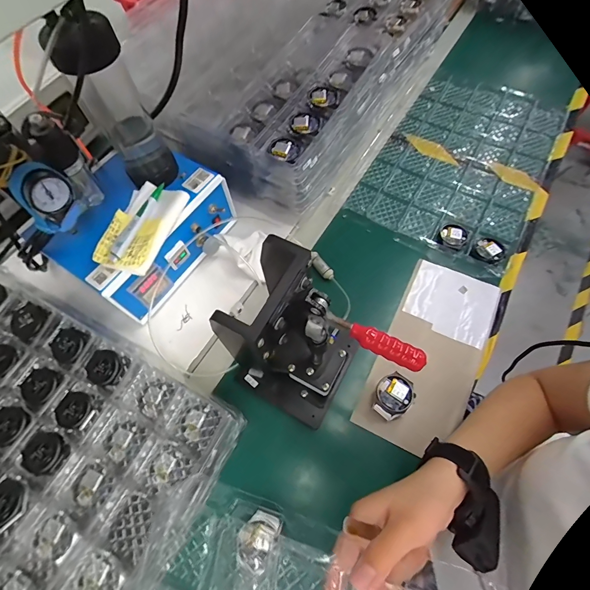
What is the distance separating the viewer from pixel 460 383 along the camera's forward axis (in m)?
0.463

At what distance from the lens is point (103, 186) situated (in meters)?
0.519

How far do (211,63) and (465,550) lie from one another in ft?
2.386

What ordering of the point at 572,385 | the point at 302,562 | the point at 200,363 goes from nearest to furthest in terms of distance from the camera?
the point at 302,562 < the point at 572,385 < the point at 200,363

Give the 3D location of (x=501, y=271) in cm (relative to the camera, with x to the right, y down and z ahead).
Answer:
(32.0, -3.7, 52.1)

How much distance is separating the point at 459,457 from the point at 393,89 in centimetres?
65.6

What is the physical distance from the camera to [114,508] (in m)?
0.374

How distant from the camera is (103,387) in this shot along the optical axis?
426 mm

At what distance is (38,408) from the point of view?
417 mm

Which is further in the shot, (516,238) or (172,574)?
(516,238)

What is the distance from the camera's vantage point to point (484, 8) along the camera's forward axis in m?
0.836

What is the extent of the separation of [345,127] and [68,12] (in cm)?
36.1

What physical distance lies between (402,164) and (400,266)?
0.202 m

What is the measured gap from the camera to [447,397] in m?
0.461

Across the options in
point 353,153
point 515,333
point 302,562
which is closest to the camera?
point 302,562

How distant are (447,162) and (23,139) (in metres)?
0.647

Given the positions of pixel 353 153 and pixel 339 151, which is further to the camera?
pixel 353 153

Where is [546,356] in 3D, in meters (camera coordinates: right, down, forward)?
(0.915, 0.224, 1.222)

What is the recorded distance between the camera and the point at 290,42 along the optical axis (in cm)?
56.2

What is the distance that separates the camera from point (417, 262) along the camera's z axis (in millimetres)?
547

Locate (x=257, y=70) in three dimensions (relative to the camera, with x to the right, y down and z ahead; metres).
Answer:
(-0.063, -0.373, 0.558)

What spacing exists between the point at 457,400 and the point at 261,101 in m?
0.534

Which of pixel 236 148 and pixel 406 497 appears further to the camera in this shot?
pixel 236 148
